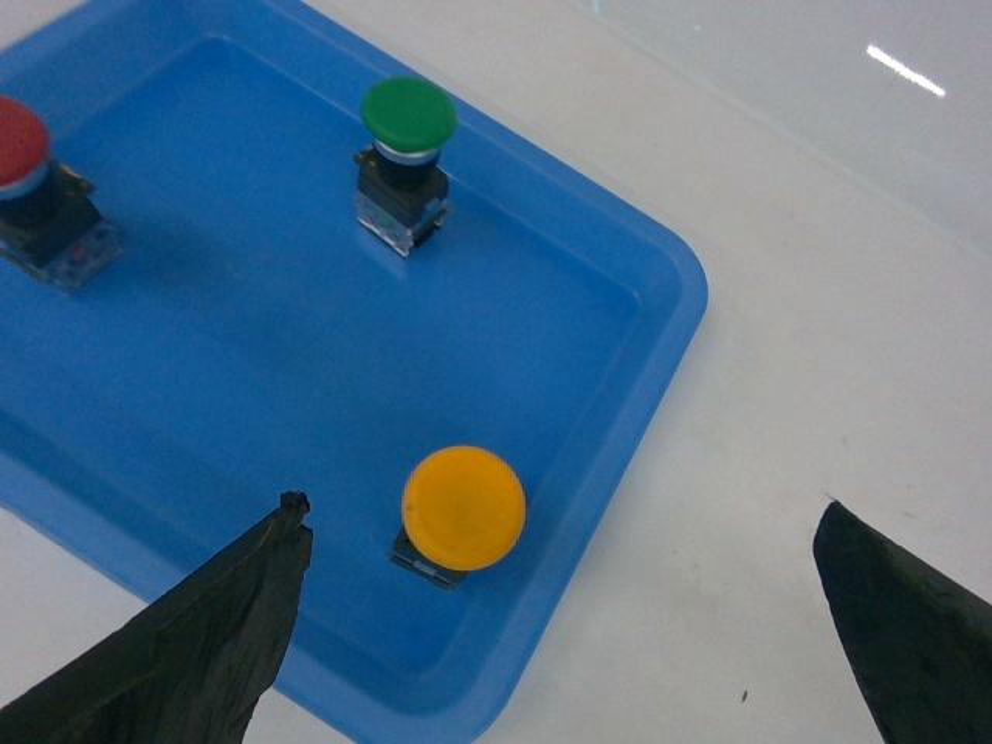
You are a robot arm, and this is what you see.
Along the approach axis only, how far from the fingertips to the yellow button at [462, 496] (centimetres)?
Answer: Approximately 6.9 cm.
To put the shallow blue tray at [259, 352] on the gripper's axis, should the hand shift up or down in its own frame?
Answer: It's down in the gripper's frame.
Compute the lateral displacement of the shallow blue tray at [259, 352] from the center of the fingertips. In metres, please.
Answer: Looks like 0.118 m left.
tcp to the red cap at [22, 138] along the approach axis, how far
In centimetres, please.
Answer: The red cap at [22, 138]: 13.8 cm.
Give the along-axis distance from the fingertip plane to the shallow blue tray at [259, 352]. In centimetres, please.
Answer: Close to 16.0 cm.
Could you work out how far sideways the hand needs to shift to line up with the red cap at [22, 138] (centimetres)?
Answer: Best guess: 17.1 cm left.
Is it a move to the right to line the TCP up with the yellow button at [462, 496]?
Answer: no
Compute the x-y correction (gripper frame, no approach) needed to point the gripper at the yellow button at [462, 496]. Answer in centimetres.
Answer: Go 2.3 cm left and 5.2 cm down.
